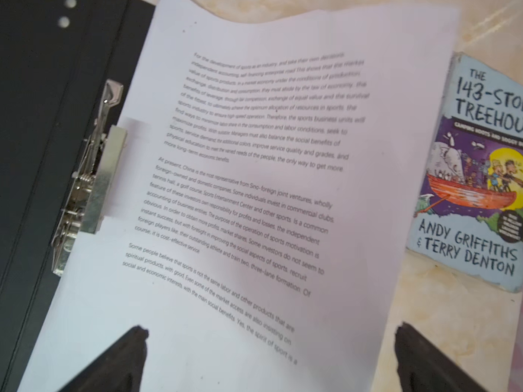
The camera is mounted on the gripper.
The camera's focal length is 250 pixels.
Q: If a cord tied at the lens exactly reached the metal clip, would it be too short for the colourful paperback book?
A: Yes
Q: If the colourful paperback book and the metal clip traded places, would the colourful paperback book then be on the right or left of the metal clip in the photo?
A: Left
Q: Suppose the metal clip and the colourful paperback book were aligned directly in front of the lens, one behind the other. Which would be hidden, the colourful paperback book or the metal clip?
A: The colourful paperback book
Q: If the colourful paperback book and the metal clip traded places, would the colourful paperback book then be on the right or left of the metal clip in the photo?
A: Left
